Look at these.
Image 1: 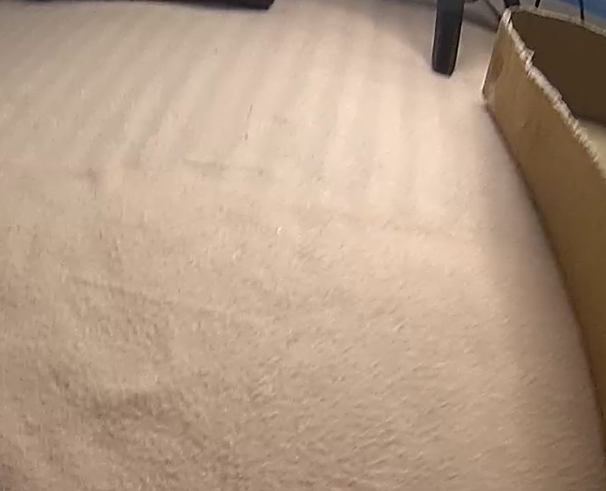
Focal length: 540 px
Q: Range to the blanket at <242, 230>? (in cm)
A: Approximately 21.7 cm.
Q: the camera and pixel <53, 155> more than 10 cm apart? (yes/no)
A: yes
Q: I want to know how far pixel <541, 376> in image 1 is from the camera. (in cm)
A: 18.6 cm.
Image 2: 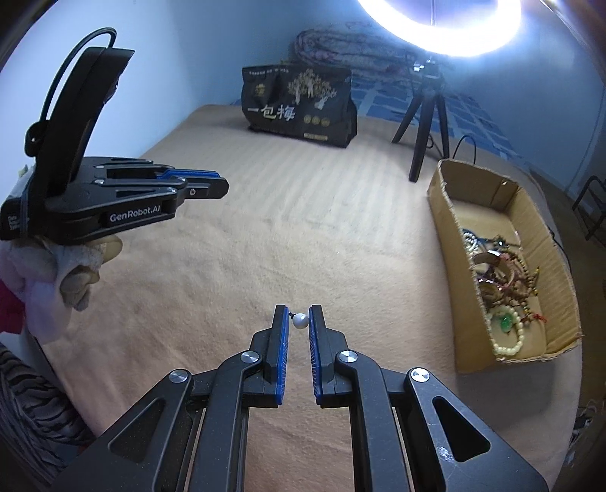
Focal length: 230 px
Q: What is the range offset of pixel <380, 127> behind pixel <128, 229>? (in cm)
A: My estimate is 34.3 cm.
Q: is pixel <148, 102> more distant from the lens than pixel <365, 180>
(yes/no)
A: yes
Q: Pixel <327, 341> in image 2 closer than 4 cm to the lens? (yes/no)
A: no
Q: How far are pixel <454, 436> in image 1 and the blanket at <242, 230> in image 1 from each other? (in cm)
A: 11.3 cm or so.
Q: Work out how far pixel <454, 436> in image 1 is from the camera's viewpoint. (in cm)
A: The depth is 16.6 cm.
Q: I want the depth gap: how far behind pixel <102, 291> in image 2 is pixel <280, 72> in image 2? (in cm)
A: That's about 10.1 cm.
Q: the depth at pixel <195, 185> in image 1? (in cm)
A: It's roughly 23.4 cm from the lens.
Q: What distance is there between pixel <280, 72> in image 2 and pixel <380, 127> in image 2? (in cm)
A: Looks like 24.8 cm.
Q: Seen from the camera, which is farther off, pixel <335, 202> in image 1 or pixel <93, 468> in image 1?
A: My answer is pixel <335, 202> in image 1.
